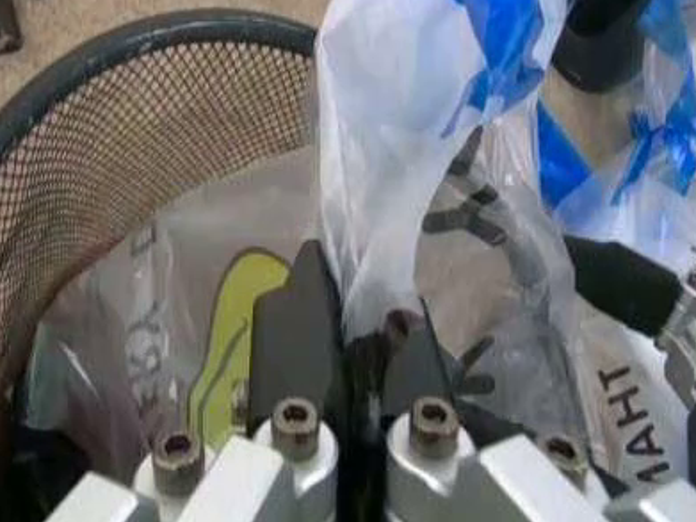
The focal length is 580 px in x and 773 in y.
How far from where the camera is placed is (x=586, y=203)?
0.599 m

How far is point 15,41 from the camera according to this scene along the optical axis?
1.395 feet

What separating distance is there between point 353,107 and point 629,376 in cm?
51.2

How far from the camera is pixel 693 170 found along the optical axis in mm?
586

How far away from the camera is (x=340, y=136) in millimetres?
141

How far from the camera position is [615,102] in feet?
2.562

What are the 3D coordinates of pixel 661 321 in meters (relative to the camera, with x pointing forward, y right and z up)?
(0.252, 0.127, -0.019)

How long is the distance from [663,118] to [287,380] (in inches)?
23.64

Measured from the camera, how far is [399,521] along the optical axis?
0.308 ft

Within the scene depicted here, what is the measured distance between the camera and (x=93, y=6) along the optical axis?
0.468 meters

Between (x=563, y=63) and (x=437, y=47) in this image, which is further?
(x=563, y=63)

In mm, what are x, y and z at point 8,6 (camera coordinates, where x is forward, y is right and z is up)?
(429, -267, 151)

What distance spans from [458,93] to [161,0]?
0.432 m

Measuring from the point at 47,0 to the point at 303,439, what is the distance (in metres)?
0.467

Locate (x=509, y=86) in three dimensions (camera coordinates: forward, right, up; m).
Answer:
(0.147, 0.039, 0.032)

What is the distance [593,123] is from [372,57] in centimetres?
68.1

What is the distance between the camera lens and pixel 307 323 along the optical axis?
0.114 meters

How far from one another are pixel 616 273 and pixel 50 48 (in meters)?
0.415

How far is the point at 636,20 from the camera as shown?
69.9cm
